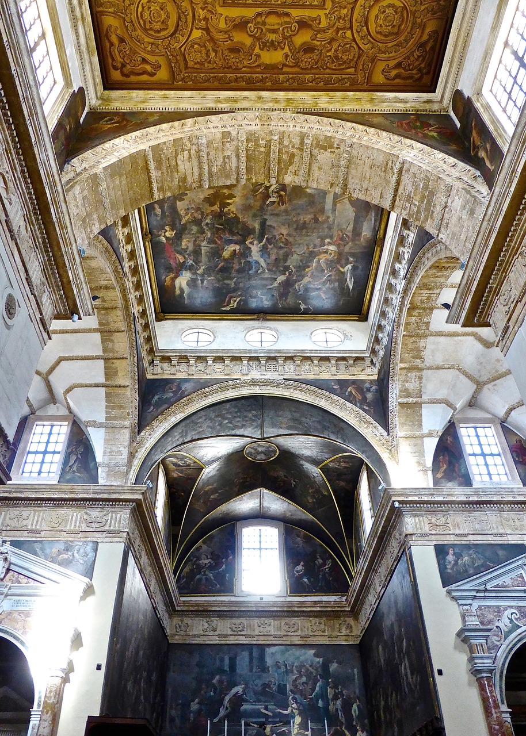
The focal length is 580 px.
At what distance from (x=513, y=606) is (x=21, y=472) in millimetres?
10997

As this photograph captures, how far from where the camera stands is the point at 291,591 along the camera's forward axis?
18.5 m

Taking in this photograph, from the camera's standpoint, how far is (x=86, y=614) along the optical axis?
36.0ft

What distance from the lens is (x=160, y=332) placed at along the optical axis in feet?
51.2

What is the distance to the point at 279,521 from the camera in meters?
20.3

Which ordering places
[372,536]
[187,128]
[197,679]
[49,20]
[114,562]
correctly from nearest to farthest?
[49,20] → [187,128] → [114,562] → [372,536] → [197,679]

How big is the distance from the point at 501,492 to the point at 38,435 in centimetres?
1106

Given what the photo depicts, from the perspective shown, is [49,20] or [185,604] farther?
[185,604]

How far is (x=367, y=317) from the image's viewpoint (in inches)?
624

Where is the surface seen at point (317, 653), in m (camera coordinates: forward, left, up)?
(17.19, -1.62, -8.43)

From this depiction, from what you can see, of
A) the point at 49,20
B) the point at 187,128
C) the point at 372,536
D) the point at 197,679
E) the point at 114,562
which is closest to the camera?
the point at 49,20

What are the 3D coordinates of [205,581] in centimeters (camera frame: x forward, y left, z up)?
(1875, 184, -688)

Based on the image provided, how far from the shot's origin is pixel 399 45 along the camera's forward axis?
31.9ft

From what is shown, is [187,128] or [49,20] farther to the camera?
[187,128]

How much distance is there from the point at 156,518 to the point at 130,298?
17.0ft

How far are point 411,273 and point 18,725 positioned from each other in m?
12.6

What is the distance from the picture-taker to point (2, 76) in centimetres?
582

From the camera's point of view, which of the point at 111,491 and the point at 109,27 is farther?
the point at 111,491

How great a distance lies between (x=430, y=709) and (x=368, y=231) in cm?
986

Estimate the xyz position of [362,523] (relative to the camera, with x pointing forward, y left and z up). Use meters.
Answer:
(17.12, -2.94, -4.58)

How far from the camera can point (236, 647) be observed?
17.4 m

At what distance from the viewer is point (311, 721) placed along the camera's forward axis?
15906mm

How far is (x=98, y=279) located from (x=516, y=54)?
8435 mm
